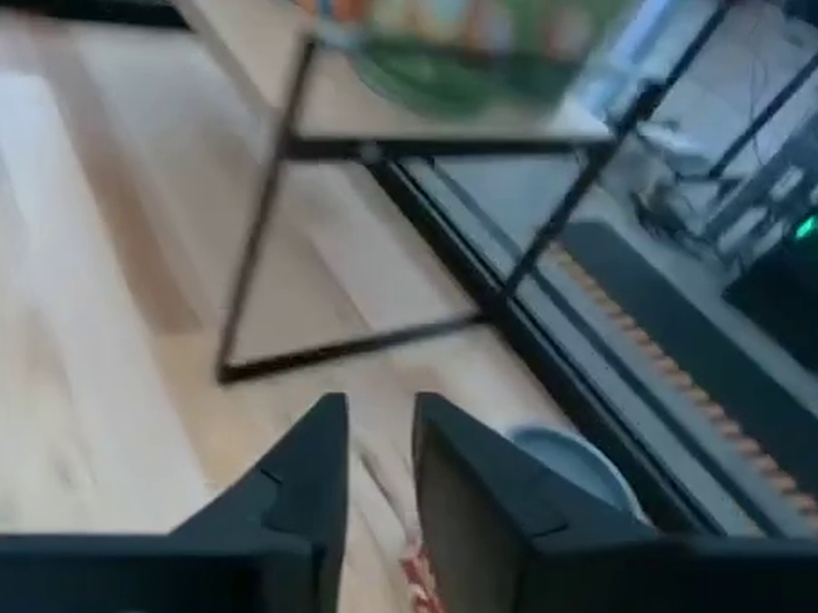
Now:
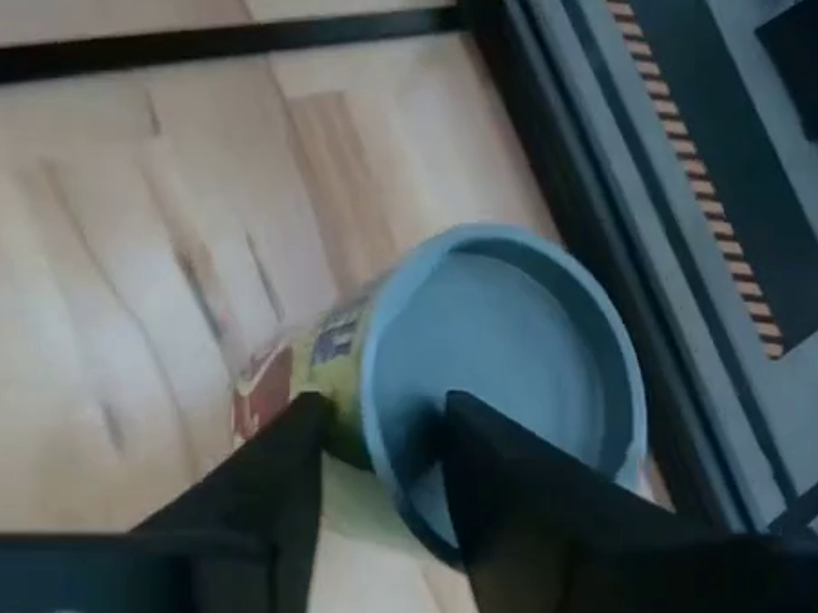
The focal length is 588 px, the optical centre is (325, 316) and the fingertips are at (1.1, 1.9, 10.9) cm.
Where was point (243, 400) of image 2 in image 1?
[413, 561]
